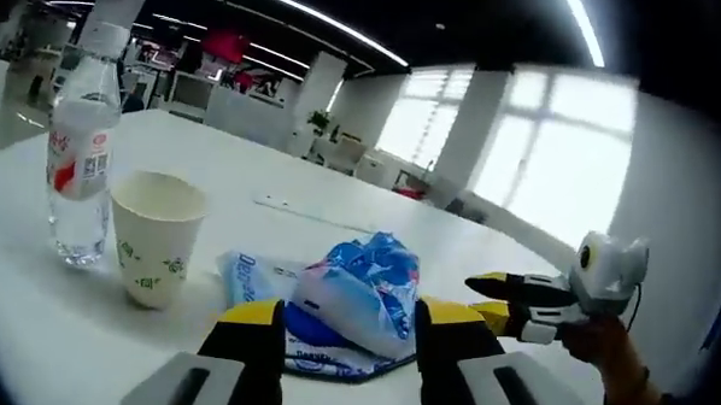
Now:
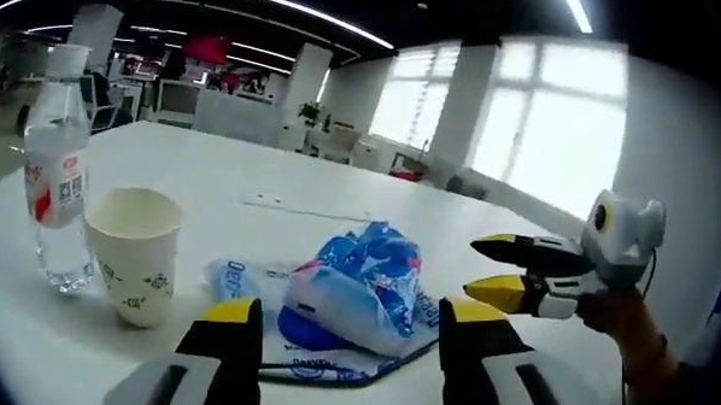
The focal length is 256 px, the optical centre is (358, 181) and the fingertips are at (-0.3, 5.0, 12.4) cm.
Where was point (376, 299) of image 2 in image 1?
[380, 301]
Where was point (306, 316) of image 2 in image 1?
[311, 313]
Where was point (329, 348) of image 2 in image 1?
[331, 345]
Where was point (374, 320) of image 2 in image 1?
[375, 321]
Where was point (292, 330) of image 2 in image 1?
[296, 325]
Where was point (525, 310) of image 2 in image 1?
[509, 333]
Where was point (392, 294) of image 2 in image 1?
[393, 299]
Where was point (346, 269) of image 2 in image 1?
[355, 271]
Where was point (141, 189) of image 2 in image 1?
[167, 175]
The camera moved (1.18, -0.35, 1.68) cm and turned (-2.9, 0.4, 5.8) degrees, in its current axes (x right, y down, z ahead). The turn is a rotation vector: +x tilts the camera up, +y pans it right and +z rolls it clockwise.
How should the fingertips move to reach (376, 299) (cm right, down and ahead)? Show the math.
In image 1: (380, 301)
Lens distortion: small
With the camera's turn undone = (380, 301) rotated by (2.9, -0.4, -5.8) degrees = (389, 283)
Shift in y = 283 - 299 = -16 px
Pixels from centre = 283 - 181 = 102 px
Depth = (focal length · move down - pixels from centre · move ahead) / shift = (256 · (-0.35) - 102 · 1.68) / (-16) = (-89.6 - 171.36) / (-16) = -260.96 / (-16) = 16.3 cm
Right of the camera ≈ 1.3 cm
Down from the camera ≈ 8.2 cm
From the fingertips = (right, down, depth) - fingertips = (1.3, 8.2, 16.3) - (-0.3, 5.0, 12.4) = (1.6, 3.2, 3.9) cm
Is that point where the fingertips would close? no
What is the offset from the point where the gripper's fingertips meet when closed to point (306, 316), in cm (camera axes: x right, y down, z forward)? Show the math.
In image 1: (311, 313)
Lens distortion: too large to triangulate
Depth by eye ≈ 17.9 cm
Right of the camera ≈ -4.1 cm
Down from the camera ≈ 10.7 cm
From the fingertips = (right, down, depth) - fingertips = (-4.1, 10.7, 17.9) - (-0.3, 5.0, 12.4) = (-3.8, 5.7, 5.5) cm
Is that point where the fingertips would close? no
